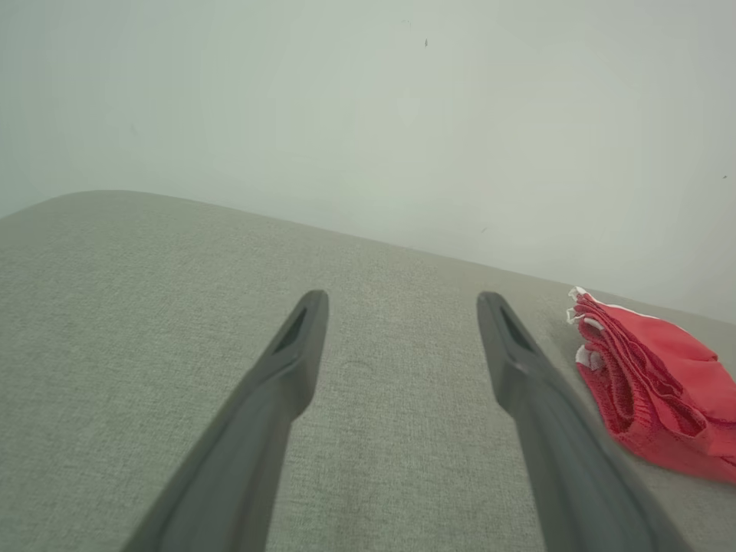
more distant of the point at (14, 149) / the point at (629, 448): point at (14, 149)
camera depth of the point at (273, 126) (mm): 590
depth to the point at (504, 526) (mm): 189
